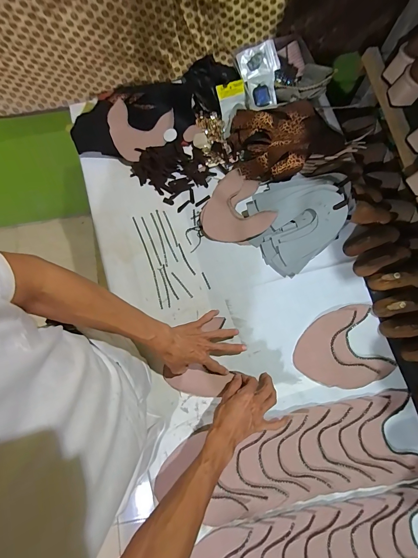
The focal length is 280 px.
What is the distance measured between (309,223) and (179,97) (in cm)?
48.2

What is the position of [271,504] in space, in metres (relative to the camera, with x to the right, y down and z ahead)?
(0.125, 0.447, 0.564)

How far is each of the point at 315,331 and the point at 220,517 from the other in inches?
16.49

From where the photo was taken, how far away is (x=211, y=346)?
574 millimetres

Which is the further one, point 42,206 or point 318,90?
point 42,206

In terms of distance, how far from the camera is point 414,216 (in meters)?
0.771

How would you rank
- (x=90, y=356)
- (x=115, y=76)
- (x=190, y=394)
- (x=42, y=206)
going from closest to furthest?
(x=90, y=356), (x=190, y=394), (x=115, y=76), (x=42, y=206)

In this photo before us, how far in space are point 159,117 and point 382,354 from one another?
0.795 meters

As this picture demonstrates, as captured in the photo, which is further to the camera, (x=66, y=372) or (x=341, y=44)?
(x=341, y=44)

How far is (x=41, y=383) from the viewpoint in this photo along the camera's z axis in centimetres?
26.1

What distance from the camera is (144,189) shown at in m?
0.722

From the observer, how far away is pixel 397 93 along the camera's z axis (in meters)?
0.614

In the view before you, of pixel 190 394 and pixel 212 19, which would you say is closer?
pixel 190 394

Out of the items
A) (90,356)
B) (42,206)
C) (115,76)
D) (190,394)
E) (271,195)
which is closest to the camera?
(90,356)

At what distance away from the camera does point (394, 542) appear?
1.797 ft

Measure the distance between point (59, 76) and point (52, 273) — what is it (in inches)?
30.54

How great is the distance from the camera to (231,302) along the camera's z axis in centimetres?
66.0

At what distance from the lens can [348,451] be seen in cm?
58.5

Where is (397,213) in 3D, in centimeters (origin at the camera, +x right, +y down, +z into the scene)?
(49.4, -17.1, 74.4)

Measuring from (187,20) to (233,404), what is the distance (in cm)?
93.1

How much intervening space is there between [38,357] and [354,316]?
0.621 meters

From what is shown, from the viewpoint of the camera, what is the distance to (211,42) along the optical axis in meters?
0.799

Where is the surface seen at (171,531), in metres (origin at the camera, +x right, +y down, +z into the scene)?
(-0.048, 0.323, 0.364)
